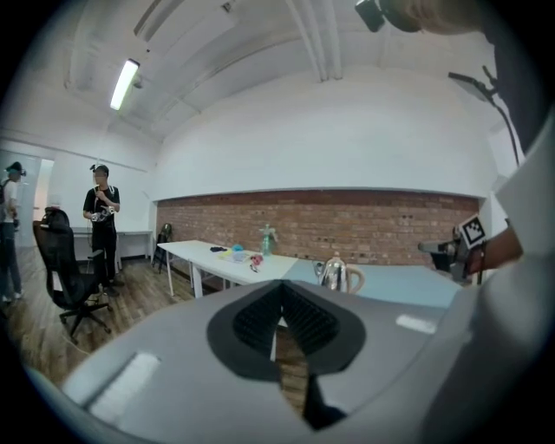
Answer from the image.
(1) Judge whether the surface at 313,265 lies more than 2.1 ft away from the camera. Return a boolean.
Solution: True
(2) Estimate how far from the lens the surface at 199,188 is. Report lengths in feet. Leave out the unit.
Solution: 5.0
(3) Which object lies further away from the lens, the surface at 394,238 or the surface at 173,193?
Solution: surface at 173,193
